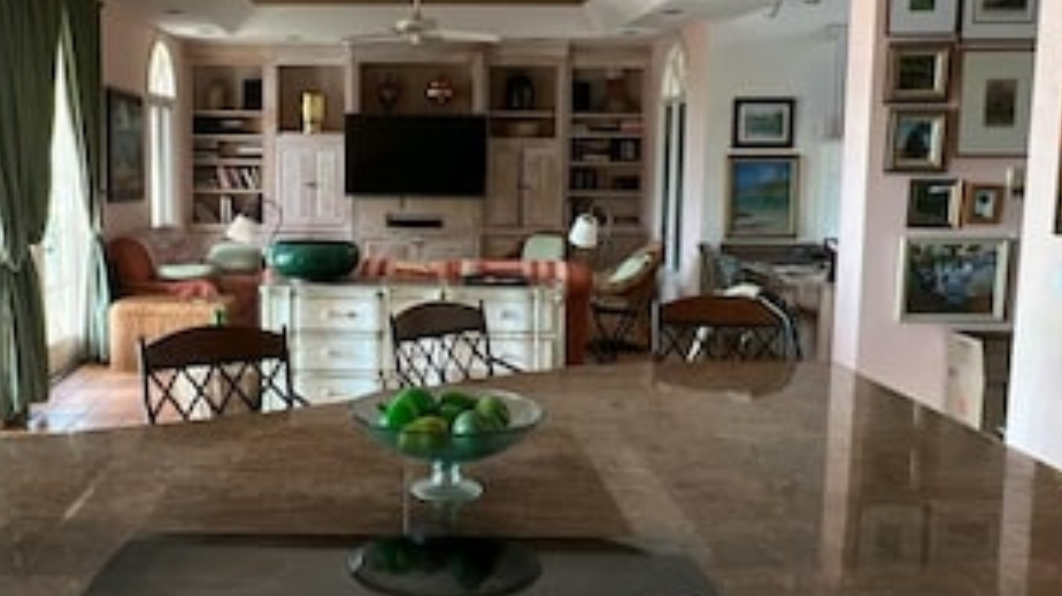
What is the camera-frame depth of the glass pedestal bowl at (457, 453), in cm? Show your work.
Edge pixels: (355, 419), (542, 412)
True size across the view ≈ 28.9 cm
Size in pixels = √((542 − 355)² + (419 − 412)²) = 187 px
Focal length ≈ 1080 px
Distance from the camera = focal length × true size ÷ size in pixels = 1080 × 28.9 ÷ 187 = 166.9 cm
